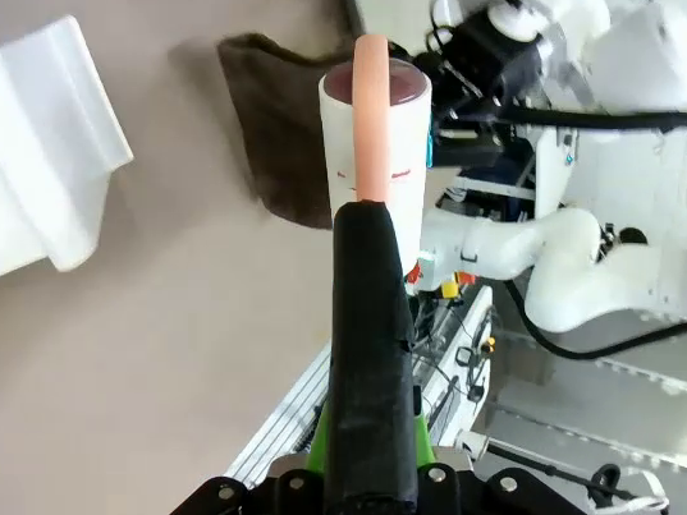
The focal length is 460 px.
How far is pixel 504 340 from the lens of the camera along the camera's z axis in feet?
10.547

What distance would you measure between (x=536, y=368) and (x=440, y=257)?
8.194 feet

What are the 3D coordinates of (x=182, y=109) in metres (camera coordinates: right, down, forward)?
(-0.121, -0.113, 0.325)

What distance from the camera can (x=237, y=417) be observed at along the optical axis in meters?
0.454

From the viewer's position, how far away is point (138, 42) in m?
0.279

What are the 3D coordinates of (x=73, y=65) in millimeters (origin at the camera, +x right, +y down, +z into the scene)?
(-162, -118, 232)

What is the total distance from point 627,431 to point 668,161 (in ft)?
6.718

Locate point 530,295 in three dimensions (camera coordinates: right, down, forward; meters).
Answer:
(0.330, 0.066, 0.775)

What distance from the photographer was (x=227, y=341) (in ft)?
1.380

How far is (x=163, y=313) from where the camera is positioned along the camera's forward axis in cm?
35.2

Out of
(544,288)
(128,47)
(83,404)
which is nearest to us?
(128,47)

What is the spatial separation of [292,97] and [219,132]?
0.317ft

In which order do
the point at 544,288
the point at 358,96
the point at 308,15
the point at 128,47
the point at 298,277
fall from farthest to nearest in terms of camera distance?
the point at 544,288, the point at 298,277, the point at 308,15, the point at 128,47, the point at 358,96

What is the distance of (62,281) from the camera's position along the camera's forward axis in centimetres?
27.3

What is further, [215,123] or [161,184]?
[215,123]

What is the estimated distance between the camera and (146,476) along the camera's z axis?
1.191 feet

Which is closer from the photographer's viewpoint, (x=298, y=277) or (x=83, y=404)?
(x=83, y=404)

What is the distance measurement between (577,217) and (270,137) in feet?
2.302

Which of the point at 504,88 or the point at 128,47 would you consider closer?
the point at 128,47

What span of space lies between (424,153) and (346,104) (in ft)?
0.137

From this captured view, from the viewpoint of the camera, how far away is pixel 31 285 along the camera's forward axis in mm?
254

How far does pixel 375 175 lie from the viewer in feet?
0.498

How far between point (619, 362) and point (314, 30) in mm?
3250
